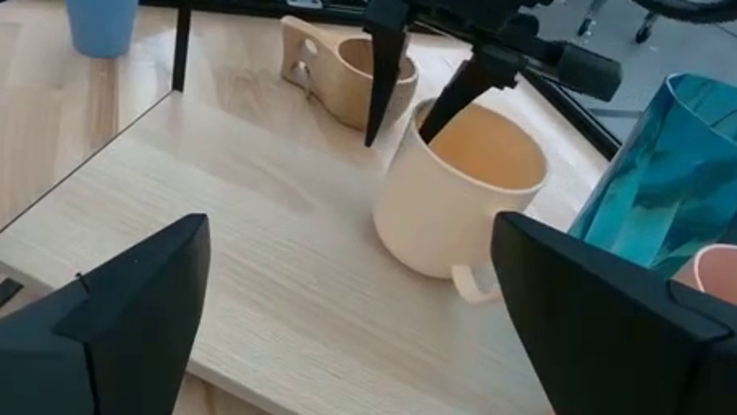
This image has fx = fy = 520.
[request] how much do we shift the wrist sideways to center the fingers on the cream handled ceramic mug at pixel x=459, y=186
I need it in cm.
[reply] 7.4 cm right
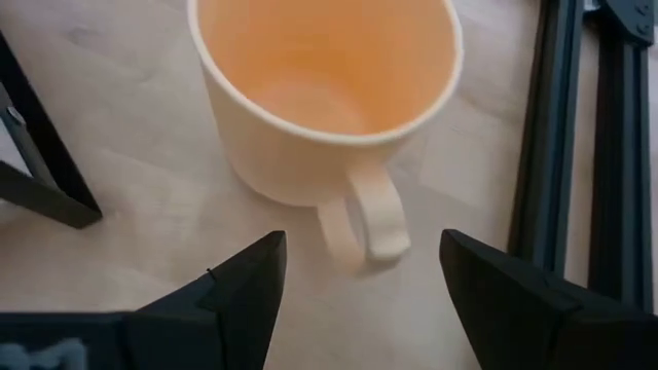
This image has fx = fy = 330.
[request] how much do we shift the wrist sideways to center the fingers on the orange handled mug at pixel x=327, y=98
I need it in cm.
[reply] 1.2 cm left
